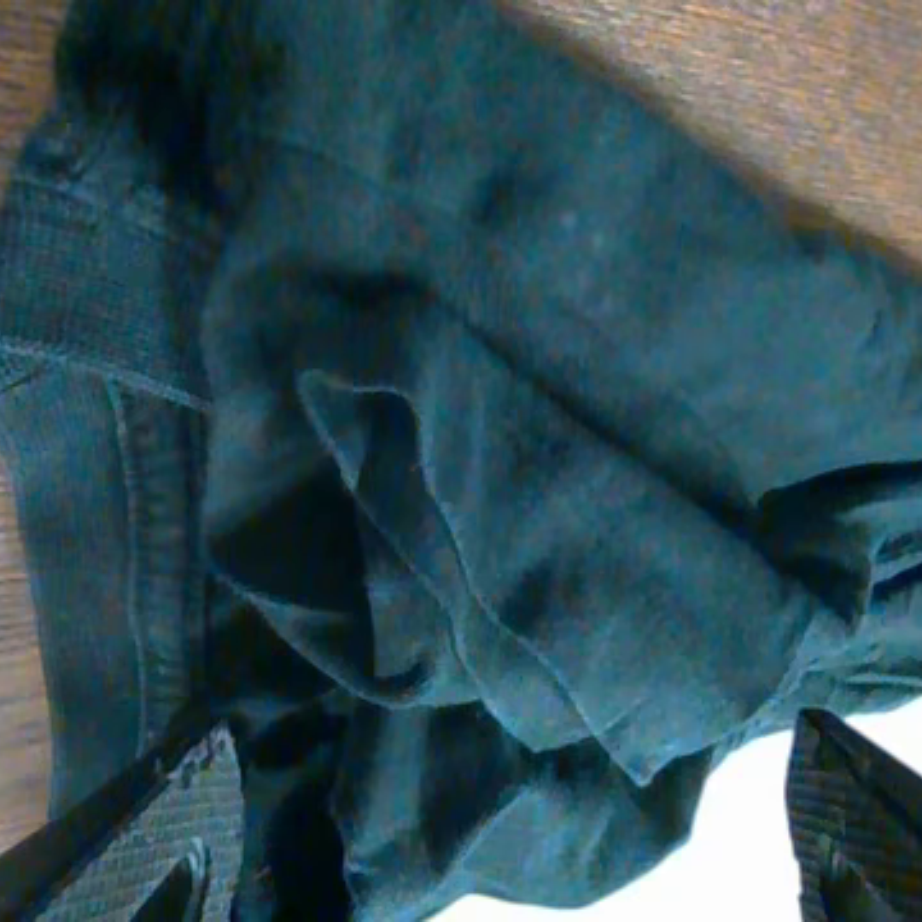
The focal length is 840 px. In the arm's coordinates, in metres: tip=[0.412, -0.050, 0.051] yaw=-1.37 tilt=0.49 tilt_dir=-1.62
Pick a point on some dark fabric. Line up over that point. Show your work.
Dark fabric: pixel (531, 475)
Where the gripper would land: (412, 591)
Offset right in the picture ≈ 0.024 m
Offset up in the picture ≈ 0.007 m
Picture right, in the arm's axes = (cos(yaw), sin(yaw)) = (cos(-1.37), sin(-1.37)) = (0.199, -0.980)
Picture up, in the arm's axes = (-sin(yaw), cos(yaw)) = (0.980, 0.199)
Move = offset right * picture right + offset up * picture up = 0.024 * (0.199, -0.980) + 0.007 * (0.980, 0.199) = (0.012, -0.022) m
New position = tip + move = (0.412, -0.050) + (0.012, -0.022) = (0.424, -0.072) m
Length of the move = sqrt(0.012^2 + (-0.022)^2) = 0.025 m
Lined up before moving (within 0.02 m)? 0.025 >= 0.02, so no
